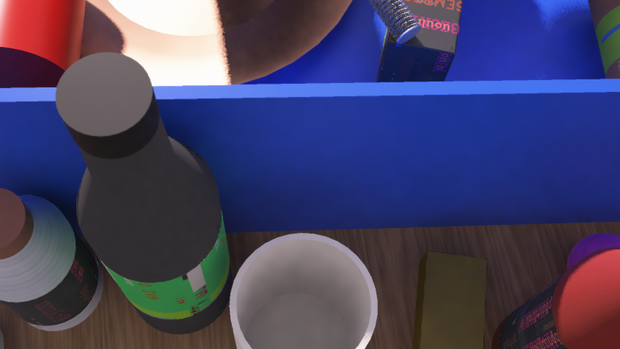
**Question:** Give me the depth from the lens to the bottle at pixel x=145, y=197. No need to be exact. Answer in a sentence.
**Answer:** The distance from the camera to the bottle at pixel x=145, y=197 comes out to 280 mm.

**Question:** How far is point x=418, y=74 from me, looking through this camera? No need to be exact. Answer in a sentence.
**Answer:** From where the picture was taken, point x=418, y=74 is about 444 mm away.

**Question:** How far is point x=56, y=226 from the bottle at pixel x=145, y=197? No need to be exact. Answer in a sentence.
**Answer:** The distance from point x=56, y=226 to the bottle at pixel x=145, y=197 is 108 mm.

